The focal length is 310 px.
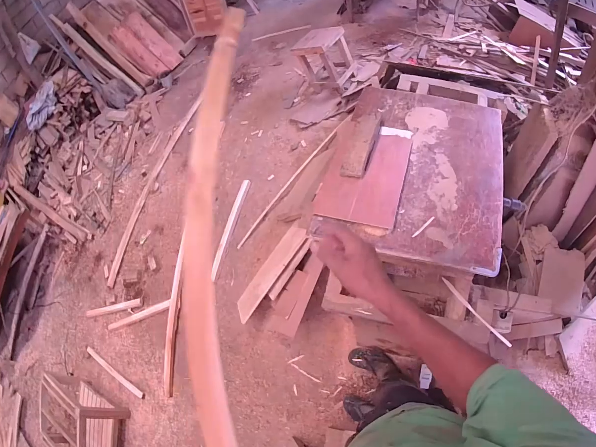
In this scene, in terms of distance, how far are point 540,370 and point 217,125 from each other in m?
1.647

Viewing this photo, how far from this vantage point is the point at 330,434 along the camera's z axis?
3.736 ft

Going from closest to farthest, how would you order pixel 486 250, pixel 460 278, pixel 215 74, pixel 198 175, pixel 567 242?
1. pixel 198 175
2. pixel 215 74
3. pixel 486 250
4. pixel 460 278
5. pixel 567 242

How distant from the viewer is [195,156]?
19.48 inches

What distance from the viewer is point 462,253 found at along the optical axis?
28.61 inches

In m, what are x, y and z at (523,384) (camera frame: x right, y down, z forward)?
(0.279, 0.214, 0.270)

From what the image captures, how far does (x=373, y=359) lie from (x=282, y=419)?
0.580 metres

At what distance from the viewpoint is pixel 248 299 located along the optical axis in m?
1.514

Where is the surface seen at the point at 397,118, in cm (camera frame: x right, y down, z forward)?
(33.9, -37.9, 99.1)

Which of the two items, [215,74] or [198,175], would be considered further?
[215,74]

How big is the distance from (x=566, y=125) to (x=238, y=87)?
249.0cm

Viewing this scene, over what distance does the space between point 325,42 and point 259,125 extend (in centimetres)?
78.8

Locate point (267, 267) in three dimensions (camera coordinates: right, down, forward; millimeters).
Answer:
(-162, 226, 1589)

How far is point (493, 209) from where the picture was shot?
758 mm

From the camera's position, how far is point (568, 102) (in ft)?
2.605

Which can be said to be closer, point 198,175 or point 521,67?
point 198,175

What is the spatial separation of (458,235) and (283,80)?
7.279 feet

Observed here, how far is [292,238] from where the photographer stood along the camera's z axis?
158.0 cm

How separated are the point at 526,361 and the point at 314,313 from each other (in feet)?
3.639

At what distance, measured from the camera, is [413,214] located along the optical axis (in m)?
0.812

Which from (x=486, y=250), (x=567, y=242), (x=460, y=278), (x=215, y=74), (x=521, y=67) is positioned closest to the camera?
(x=215, y=74)

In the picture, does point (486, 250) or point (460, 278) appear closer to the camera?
point (486, 250)

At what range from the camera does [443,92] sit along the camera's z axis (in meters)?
1.141
